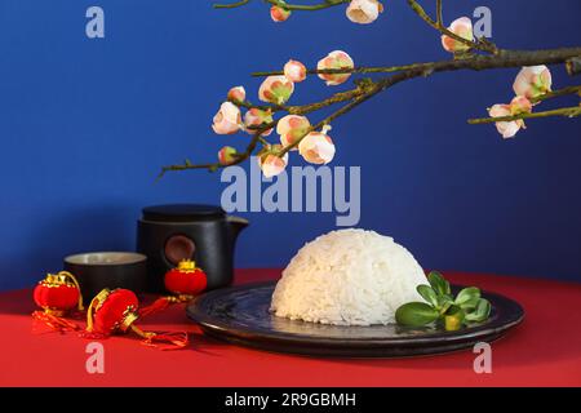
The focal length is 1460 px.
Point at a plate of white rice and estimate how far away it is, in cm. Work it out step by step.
Position in the image: (340, 303)
Edges: (190, 303), (520, 309)
Size in the image = sqrt((520 - 190)^2 + (309 - 303)^2) = 330 px
Actual size: about 25.8 cm
Depth = focal length * actual size / size in the image = 1460 * 25.8 / 330 = 114.1 cm
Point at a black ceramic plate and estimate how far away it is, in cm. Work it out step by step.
Position in the image: (335, 341)
Edges: (190, 318), (518, 323)
Size in the image = sqrt((518 - 190)^2 + (323 - 318)^2) = 328 px
Actual size: about 24.4 cm
Depth = focal length * actual size / size in the image = 1460 * 24.4 / 328 = 108.6 cm
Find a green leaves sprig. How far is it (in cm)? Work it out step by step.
Position in the image: (444, 306)
Edges: (395, 311), (489, 305)
Size in the image = sqrt((489 - 395)^2 + (311 - 305)^2) = 94 px
Actual size: about 7.2 cm
Depth = focal length * actual size / size in the image = 1460 * 7.2 / 94 = 111.8 cm
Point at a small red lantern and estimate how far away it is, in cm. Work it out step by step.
Position in the image: (124, 319)
Edges: (89, 306), (186, 345)
Size in the image = sqrt((186 - 89)^2 + (345 - 306)^2) = 105 px
Actual size: about 8.1 cm
Depth = focal length * actual size / size in the image = 1460 * 8.1 / 105 = 112.6 cm
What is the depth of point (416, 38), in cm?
150.8
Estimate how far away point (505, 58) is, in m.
0.939
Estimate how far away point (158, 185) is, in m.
1.461
